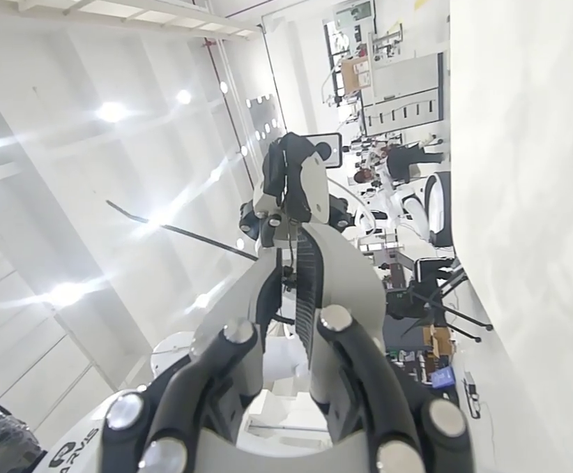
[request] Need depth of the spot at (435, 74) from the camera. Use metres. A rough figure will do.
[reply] 3.09 metres
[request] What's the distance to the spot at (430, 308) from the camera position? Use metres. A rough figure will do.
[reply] 2.94 metres
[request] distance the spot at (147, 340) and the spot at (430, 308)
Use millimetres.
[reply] 5984 millimetres
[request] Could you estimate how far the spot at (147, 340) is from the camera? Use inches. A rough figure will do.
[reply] 262 inches
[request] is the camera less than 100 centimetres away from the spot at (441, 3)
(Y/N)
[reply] N
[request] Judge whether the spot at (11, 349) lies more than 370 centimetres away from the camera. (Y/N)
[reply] Y
